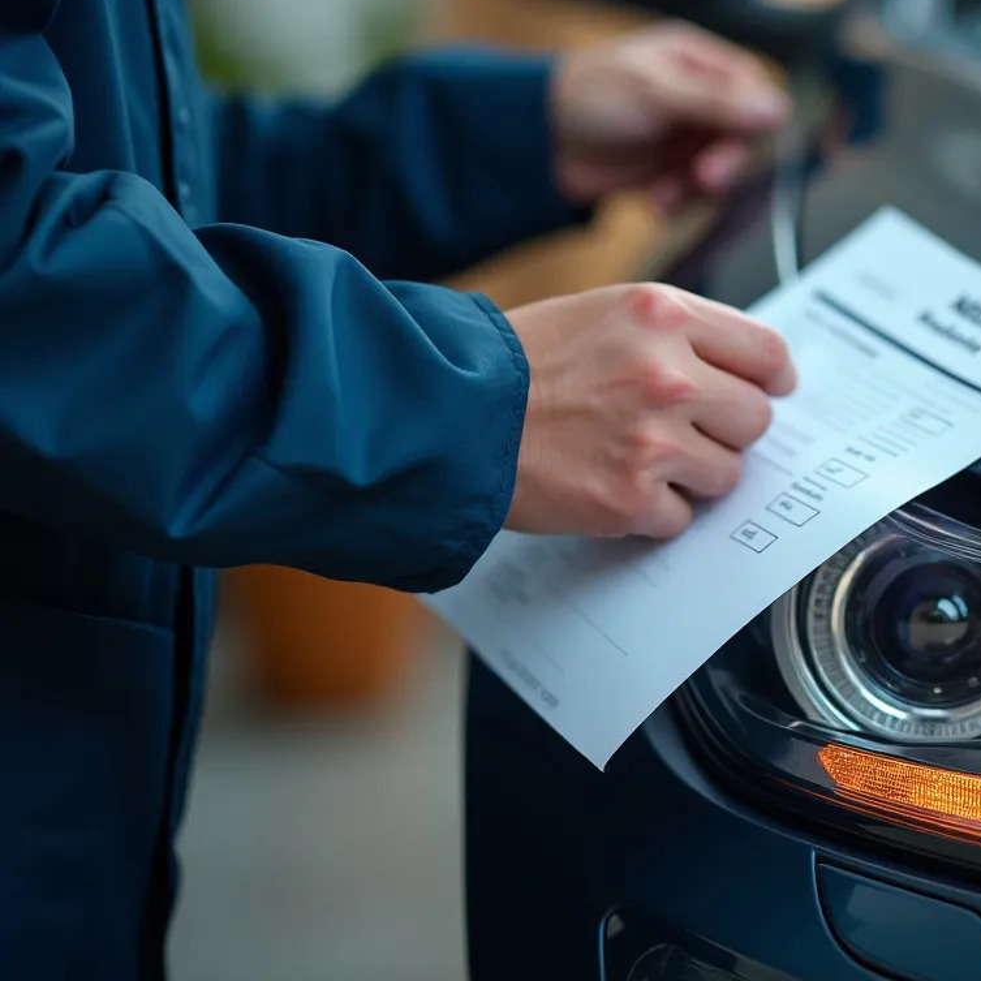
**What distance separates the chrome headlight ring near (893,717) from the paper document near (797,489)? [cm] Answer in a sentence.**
Taking depth into account, the chrome headlight ring near (893,717) and the paper document near (797,489) are 12.5 centimeters apart.

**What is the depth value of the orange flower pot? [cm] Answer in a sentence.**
The depth at the orange flower pot is 272.0 centimeters.

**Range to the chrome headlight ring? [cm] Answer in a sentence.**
The distance between the lens and the chrome headlight ring is 107.7 centimeters.

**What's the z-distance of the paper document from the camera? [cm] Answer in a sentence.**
The paper document has a depth from the camera of 112.3 centimeters.

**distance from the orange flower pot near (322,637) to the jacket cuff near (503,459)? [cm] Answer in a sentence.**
The direct distance between the orange flower pot near (322,637) and the jacket cuff near (503,459) works out to 169.3 centimeters.

